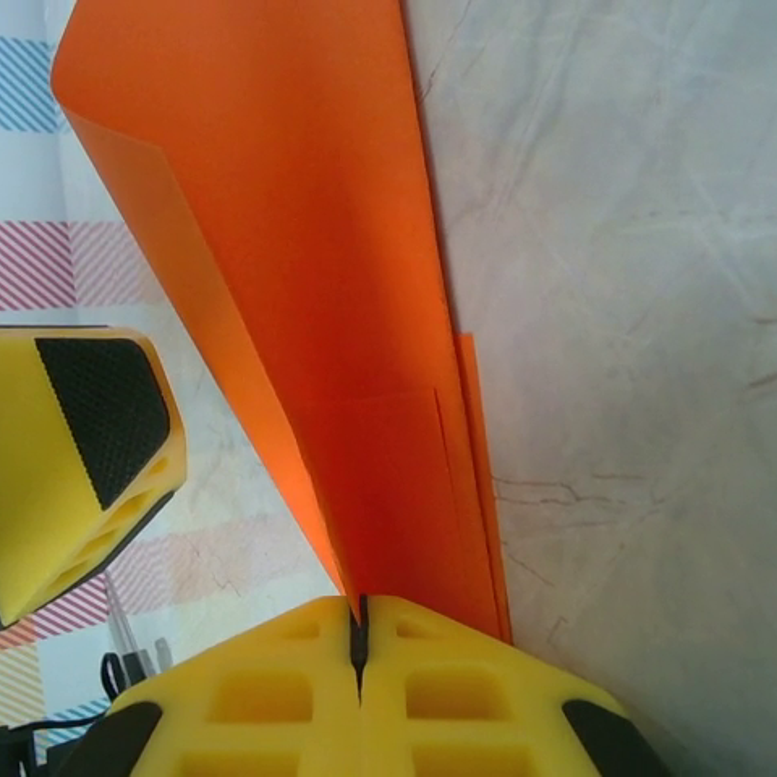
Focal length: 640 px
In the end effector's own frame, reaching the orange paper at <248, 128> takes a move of 1.6cm to the left, 6.6cm up and 3.1cm forward.
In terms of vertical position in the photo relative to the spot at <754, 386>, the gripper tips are further down.
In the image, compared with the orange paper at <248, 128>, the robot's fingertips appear lower.
